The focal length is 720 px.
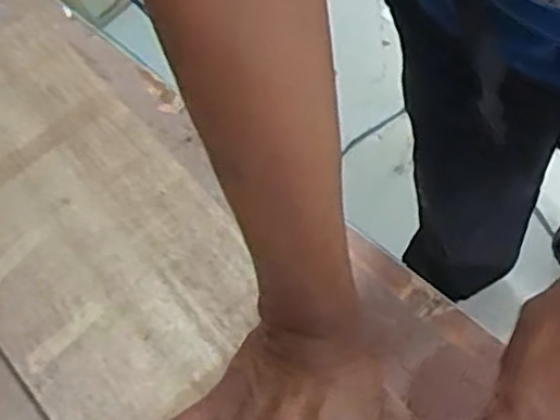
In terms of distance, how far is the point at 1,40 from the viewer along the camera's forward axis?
0.676m

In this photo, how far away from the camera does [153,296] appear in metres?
0.527

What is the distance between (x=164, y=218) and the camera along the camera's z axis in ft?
1.815

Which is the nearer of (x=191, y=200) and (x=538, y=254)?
(x=191, y=200)

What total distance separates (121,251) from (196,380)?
4.51 inches

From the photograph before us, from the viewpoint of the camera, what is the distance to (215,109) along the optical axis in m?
0.366

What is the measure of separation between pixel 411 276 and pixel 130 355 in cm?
19.6

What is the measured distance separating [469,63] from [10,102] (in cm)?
36.4

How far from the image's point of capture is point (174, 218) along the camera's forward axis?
0.552 metres

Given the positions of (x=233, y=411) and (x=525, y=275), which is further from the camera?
(x=525, y=275)

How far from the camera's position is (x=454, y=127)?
642 mm

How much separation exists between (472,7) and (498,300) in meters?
0.865

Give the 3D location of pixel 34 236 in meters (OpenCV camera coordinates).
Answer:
(-0.171, 0.020, 0.576)

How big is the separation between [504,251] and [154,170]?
24.52 inches

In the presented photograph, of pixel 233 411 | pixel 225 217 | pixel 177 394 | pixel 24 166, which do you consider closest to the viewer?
pixel 233 411

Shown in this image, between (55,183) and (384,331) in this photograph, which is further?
(55,183)

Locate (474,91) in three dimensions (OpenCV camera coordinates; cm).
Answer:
(15.3, -9.3, 55.1)

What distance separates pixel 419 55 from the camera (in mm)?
623

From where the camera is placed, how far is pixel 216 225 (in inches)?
21.35

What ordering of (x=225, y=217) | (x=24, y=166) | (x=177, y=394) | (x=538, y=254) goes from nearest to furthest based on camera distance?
(x=177, y=394)
(x=225, y=217)
(x=24, y=166)
(x=538, y=254)

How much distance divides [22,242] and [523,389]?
389 millimetres

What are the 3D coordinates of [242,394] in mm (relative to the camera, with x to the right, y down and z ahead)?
(-20, 111, 447)

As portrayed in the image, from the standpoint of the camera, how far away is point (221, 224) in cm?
54.2
